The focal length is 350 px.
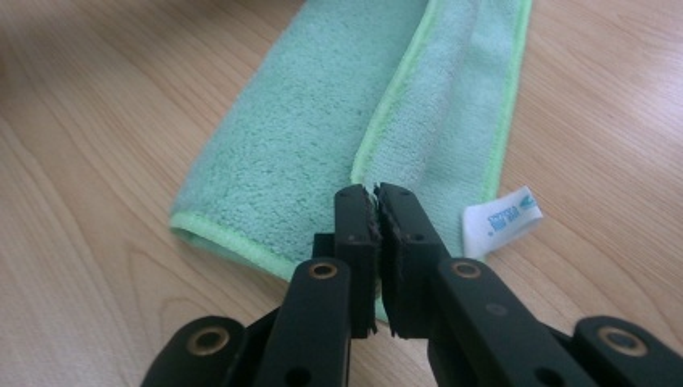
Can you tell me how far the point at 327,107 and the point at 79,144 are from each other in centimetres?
12.3

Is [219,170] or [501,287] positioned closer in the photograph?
[501,287]

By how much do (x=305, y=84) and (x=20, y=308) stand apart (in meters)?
0.150

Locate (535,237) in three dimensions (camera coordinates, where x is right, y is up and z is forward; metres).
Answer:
(0.081, -0.019, 0.146)

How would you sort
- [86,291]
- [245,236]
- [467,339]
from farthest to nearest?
[86,291], [245,236], [467,339]

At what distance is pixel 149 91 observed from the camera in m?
0.185

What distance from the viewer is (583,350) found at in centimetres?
5.4

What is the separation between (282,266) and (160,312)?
60 millimetres

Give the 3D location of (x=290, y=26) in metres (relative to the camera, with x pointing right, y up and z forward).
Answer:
(-0.028, 0.094, 0.197)

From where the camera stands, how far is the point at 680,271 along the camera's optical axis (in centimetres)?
13.9

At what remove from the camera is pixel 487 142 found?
0.542 feet

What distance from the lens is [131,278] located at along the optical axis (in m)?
0.140

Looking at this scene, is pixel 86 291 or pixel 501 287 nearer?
pixel 501 287

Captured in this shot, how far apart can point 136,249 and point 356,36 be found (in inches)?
5.93

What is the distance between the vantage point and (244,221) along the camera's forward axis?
0.394ft

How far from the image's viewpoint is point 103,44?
20.2cm

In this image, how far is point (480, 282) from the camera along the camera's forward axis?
0.066m
